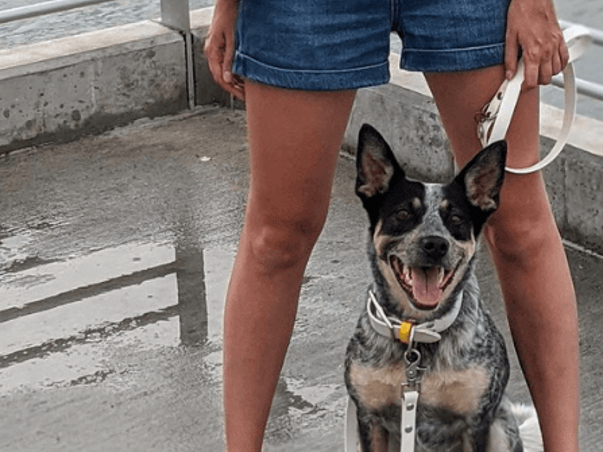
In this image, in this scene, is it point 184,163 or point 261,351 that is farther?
point 184,163

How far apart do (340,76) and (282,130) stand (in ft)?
0.59

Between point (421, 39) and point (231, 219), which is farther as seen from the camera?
point (231, 219)

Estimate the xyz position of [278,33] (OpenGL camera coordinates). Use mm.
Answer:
(-47, 397, -3191)

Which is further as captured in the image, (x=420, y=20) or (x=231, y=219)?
(x=231, y=219)

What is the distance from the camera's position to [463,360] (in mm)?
3346

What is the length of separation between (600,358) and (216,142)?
2.14 m

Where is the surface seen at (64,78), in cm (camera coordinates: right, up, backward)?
(-92, 57, -605)

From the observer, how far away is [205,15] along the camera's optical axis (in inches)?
256

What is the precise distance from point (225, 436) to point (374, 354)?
51 cm

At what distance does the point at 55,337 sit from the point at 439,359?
169 centimetres

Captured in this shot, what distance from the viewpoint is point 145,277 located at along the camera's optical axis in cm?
504

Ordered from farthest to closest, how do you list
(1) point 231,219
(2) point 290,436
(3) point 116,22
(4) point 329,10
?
(3) point 116,22 > (1) point 231,219 > (2) point 290,436 > (4) point 329,10

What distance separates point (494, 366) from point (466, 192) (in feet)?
1.33

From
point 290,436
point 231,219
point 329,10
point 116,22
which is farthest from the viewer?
point 116,22

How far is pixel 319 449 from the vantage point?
402cm

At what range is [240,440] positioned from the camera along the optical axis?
3588 millimetres

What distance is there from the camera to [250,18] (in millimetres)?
3239

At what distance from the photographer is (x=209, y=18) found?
6469mm

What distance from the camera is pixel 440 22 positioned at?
126 inches

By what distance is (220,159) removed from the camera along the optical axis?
5.90 meters

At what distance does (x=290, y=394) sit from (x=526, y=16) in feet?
4.99

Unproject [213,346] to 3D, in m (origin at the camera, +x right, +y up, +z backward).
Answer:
(-0.26, -0.36, -4.59)
